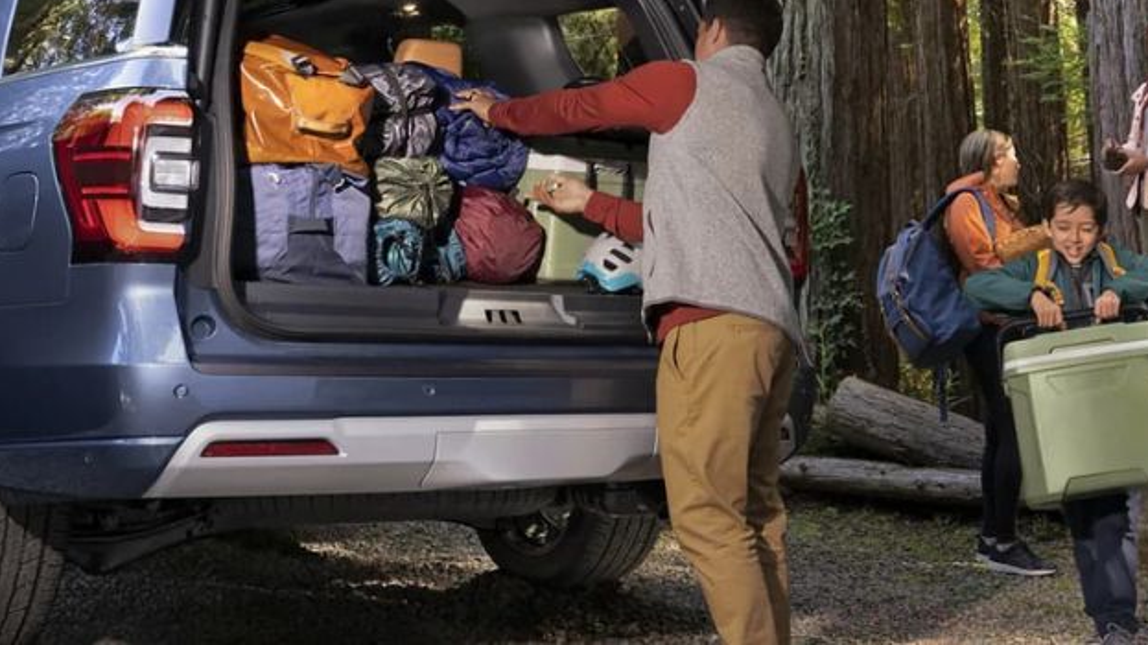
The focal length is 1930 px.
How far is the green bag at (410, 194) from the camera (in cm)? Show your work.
Edges: (374, 192), (455, 192)
Real span ≈ 21.6 cm
Apparent span = 455 - 374 = 81 px
Distance from the camera = focal length · real span / apparent span = 1930 · 21.6 / 81 = 514.7 cm
